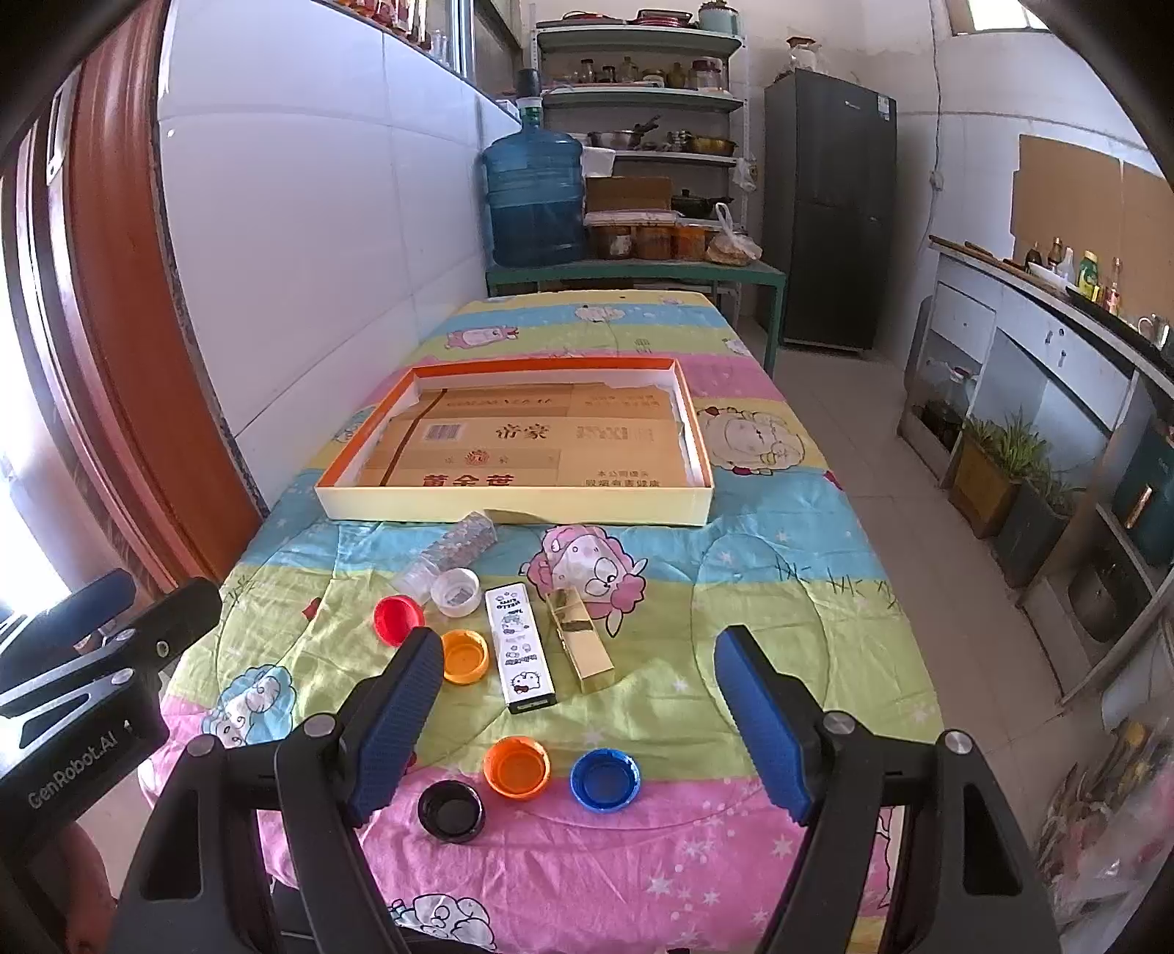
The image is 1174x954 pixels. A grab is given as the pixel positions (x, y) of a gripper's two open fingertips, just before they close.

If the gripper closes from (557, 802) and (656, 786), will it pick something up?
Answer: Yes

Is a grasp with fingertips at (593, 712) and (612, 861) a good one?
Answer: Yes

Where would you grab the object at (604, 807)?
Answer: [[571, 718], [642, 853]]

